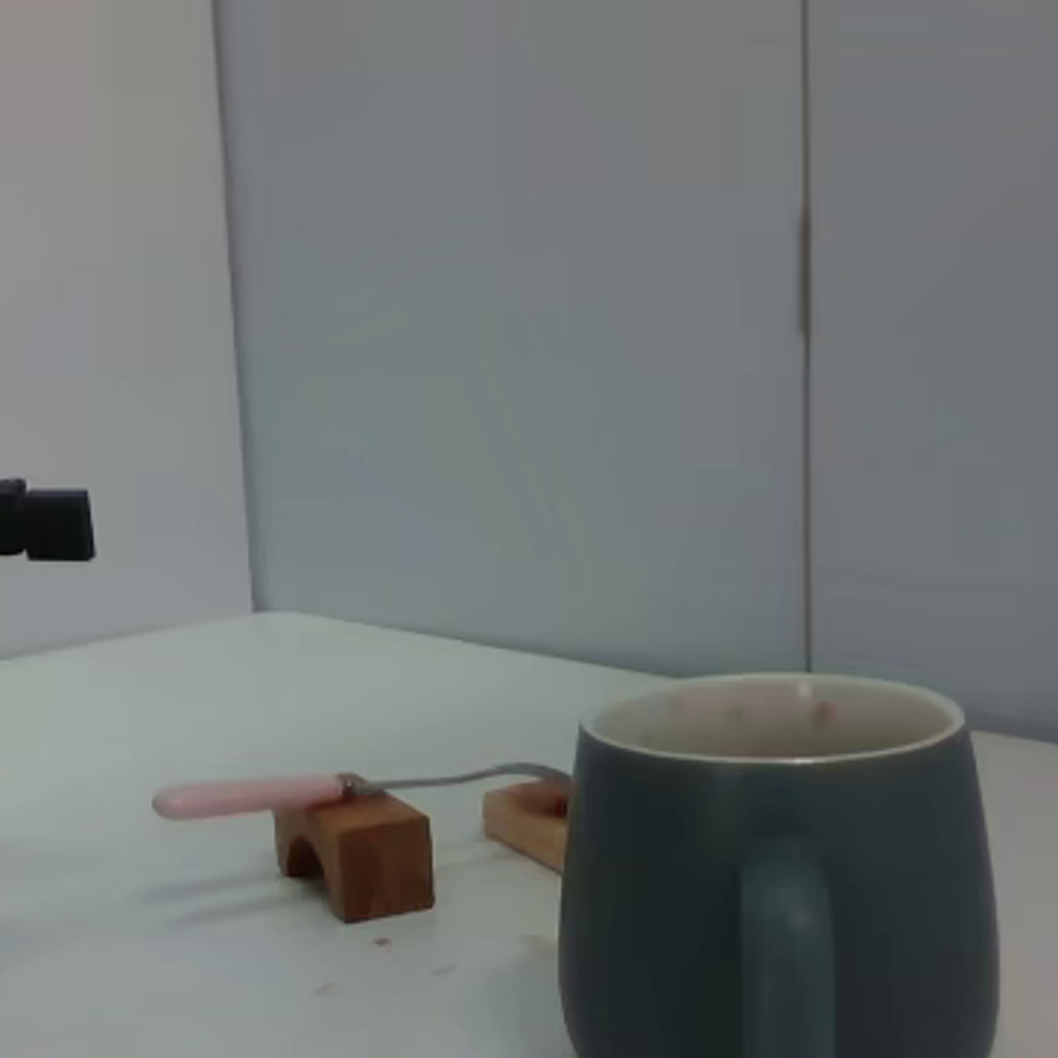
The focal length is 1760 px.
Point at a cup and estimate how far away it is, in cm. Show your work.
Location: (778, 898)
Edges: (562, 923), (995, 923)
Size in the image = 995 − 562 = 433 px
Actual size ≈ 8.6 cm
Distance from the camera = focal length × actual size / size in the image = 1760 × 8.6 / 433 = 35.0 cm
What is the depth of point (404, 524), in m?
0.954
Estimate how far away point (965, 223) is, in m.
0.660
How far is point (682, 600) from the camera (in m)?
0.803
